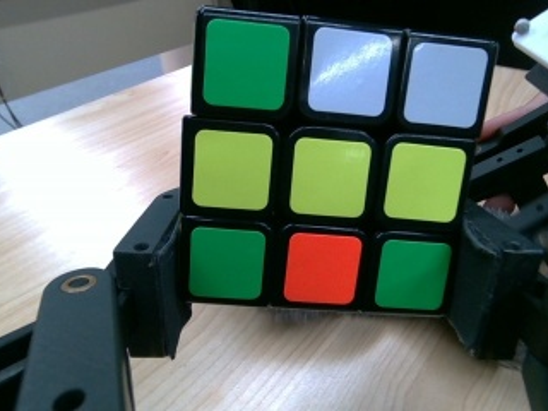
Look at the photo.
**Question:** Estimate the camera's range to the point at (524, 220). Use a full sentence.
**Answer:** The estimated depth of the point at (524, 220) from the camera is 17.3 cm.

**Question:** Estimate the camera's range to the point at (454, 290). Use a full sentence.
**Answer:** The estimated depth of the point at (454, 290) from the camera is 8.3 cm.

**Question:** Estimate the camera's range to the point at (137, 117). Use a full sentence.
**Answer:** The estimated depth of the point at (137, 117) from the camera is 41.7 cm.

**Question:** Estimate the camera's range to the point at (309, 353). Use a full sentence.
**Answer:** The estimated depth of the point at (309, 353) from the camera is 19.0 cm.

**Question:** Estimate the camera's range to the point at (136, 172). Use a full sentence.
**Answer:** The estimated depth of the point at (136, 172) from the camera is 32.9 cm.

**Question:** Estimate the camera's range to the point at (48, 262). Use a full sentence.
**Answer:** The estimated depth of the point at (48, 262) from the camera is 24.8 cm.

